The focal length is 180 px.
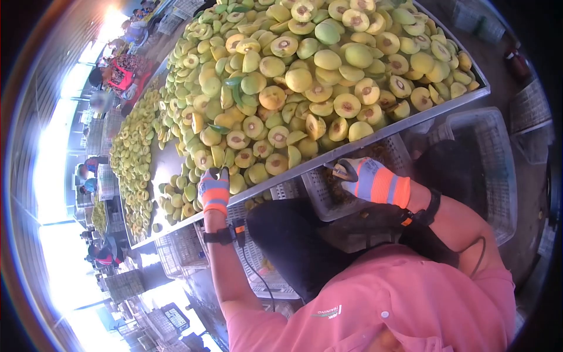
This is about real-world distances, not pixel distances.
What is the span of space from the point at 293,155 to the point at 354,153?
0.438 m

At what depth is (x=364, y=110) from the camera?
355 millimetres

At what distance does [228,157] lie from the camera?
0.496 metres

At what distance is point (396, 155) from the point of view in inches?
22.47

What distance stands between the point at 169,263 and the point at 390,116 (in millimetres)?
1720

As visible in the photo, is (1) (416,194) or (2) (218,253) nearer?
(1) (416,194)

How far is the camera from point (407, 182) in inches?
10.30

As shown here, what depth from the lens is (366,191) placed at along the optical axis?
0.969ft

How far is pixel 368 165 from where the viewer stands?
29.8 cm

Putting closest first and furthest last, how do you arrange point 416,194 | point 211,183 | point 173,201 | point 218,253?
point 416,194 < point 218,253 < point 211,183 < point 173,201

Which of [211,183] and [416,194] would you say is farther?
[211,183]

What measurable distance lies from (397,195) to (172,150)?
0.919m

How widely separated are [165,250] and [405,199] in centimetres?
167.0

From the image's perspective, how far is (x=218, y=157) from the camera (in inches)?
18.50

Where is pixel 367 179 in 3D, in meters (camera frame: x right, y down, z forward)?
(0.144, -0.012, 0.293)

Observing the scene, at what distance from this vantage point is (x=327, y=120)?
1.376 ft

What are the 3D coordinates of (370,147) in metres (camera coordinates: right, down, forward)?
(0.374, -0.171, 0.720)

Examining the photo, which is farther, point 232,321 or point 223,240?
point 223,240

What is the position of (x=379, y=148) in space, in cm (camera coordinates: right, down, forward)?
(40.5, -16.3, 69.4)

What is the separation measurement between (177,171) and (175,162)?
55 millimetres

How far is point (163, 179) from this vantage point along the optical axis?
0.777 meters

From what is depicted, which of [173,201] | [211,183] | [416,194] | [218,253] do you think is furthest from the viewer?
[173,201]

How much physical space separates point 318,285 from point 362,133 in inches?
14.96
